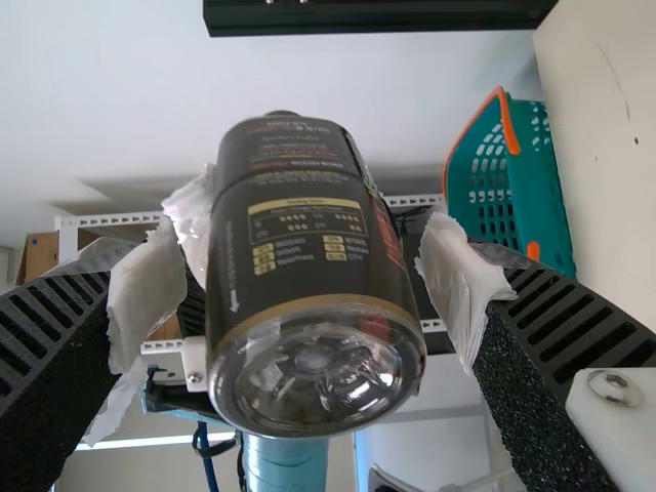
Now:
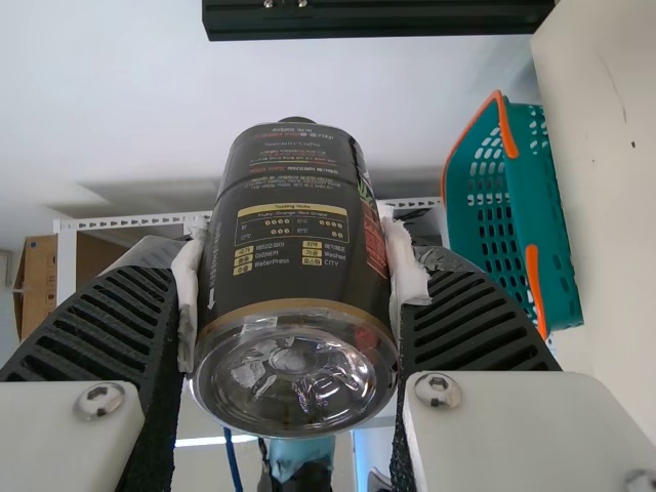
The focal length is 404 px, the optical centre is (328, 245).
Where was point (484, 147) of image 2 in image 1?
[486, 143]
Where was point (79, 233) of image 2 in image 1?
[80, 230]
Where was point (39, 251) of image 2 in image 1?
[40, 248]
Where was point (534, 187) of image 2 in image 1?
[536, 184]
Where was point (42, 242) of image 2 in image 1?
[43, 239]
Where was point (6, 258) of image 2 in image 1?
[8, 255]
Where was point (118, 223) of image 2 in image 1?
[119, 220]
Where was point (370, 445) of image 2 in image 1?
[370, 441]
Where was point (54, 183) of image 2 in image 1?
[55, 181]
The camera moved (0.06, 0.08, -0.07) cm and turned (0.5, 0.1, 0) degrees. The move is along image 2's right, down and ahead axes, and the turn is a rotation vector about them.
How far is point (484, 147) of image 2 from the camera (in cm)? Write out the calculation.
In image 1: (486, 143)
Lens distortion: small
With the camera's turn undone = (486, 143) rotated by (-0.5, -0.1, 0) degrees = (485, 147)
Shift in x = 485 − 484 = 1 px, too small to triangulate
Depth ≈ 75.3 cm
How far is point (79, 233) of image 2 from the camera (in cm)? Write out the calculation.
In image 1: (80, 230)
Lens distortion: small
With the camera's turn undone = (80, 230) rotated by (-0.5, -0.1, 0) degrees = (79, 234)
Shift in y = 234 − 233 = 1 px, too small to triangulate
Depth ≈ 116.2 cm
